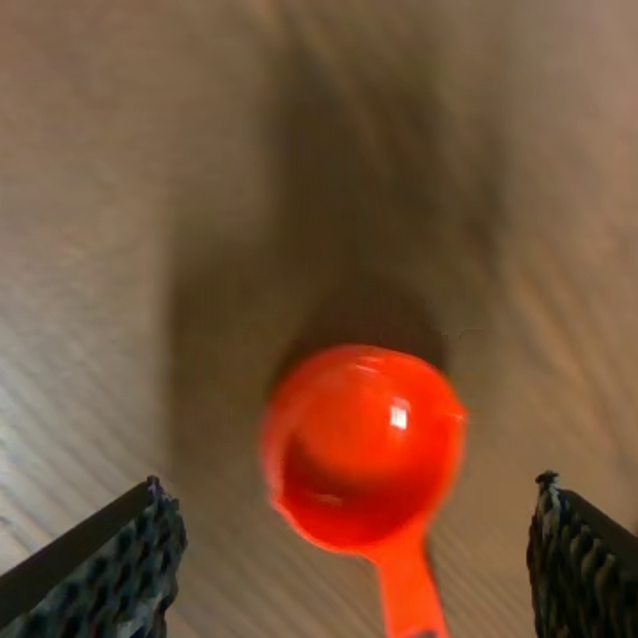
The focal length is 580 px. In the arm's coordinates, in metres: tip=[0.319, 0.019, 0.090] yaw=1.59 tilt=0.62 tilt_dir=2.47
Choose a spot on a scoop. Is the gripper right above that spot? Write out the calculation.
Scoop: at (365, 419)
Where the gripper would land: (225, 422)
Gap right in the picture ≈ 0.050 m
Gap up in the picture ≈ -0.002 m
Picture right, in the arm's axes = (cos(yaw), sin(yaw)) = (cos(1.59), sin(1.59)) = (-0.019, 1.000)
Picture up, in the arm's axes = (-sin(yaw), cos(yaw)) = (-1.000, -0.019)
Move = gap right * picture right + gap up * picture up = 0.050 * (-0.019, 1.000) + (-0.002) * (-1.000, -0.019) = (0.001, 0.050) m
Goal = tip + move = (0.319, 0.019) + (0.001, 0.050) = (0.320, 0.069) m
Length of the move = sqrt(0.001^2 + 0.050^2) = 0.050 m
Lined up (within 0.02 m)? 0.050 >= 0.02, so no
